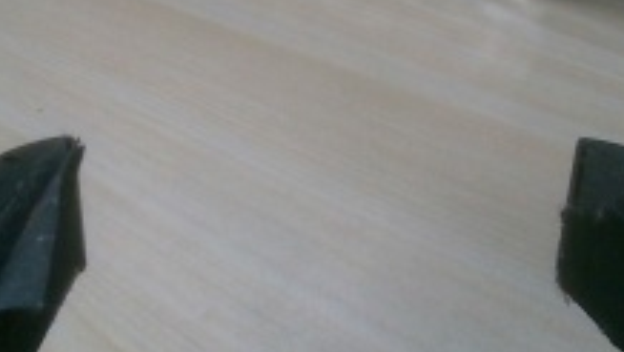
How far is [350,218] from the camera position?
0.18m

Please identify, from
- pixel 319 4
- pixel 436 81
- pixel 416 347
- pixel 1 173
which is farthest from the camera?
pixel 319 4

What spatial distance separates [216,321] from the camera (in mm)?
164

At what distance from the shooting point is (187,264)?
17.5 cm

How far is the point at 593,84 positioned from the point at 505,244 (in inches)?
2.69

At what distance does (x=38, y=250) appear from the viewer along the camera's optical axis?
0.08 m

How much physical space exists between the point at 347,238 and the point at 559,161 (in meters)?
0.07

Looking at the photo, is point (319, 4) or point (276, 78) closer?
point (276, 78)

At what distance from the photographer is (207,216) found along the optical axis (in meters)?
0.18

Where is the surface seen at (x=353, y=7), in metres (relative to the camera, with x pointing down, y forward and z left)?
(-0.065, 0.238, -0.016)

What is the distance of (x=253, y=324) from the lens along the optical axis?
16.3cm

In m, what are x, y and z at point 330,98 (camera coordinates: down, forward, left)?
(-0.026, 0.209, -0.006)

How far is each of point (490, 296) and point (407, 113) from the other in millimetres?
66

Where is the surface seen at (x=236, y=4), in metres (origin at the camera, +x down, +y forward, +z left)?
(-0.070, 0.247, 0.031)

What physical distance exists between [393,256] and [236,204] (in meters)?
0.05

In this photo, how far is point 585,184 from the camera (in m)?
0.10

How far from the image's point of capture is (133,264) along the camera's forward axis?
0.18 meters

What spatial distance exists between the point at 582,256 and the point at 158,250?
118mm

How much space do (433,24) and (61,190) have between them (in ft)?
0.57

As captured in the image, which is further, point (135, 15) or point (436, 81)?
point (135, 15)

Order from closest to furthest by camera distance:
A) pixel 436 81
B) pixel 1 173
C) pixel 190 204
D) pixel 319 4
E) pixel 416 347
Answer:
pixel 1 173 → pixel 416 347 → pixel 190 204 → pixel 436 81 → pixel 319 4

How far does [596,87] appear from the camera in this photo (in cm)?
20.2

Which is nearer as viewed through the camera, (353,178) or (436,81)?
(353,178)
